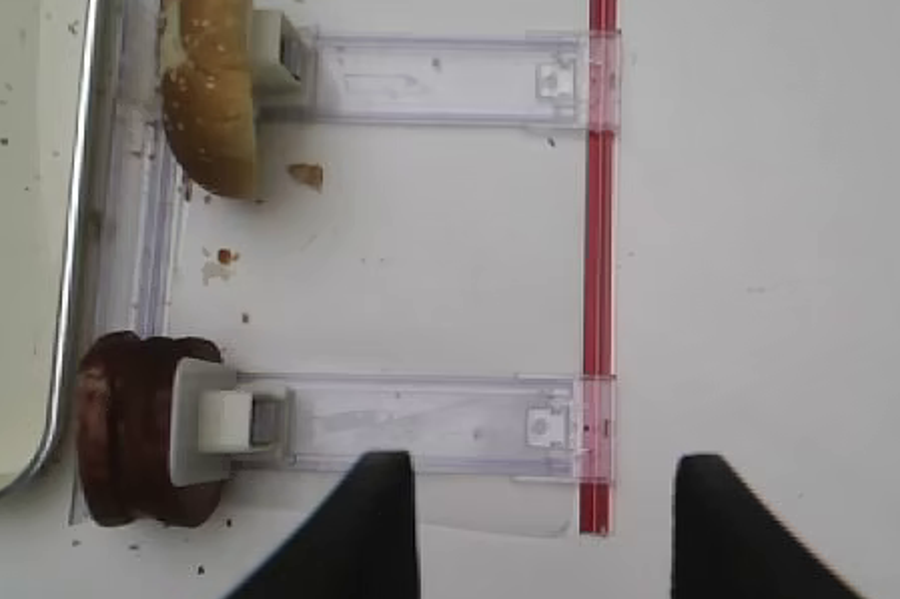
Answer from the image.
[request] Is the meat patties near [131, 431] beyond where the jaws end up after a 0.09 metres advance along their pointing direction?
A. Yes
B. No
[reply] A.
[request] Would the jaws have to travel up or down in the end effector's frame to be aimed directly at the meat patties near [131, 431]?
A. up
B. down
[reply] B.
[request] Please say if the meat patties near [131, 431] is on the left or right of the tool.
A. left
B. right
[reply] A.
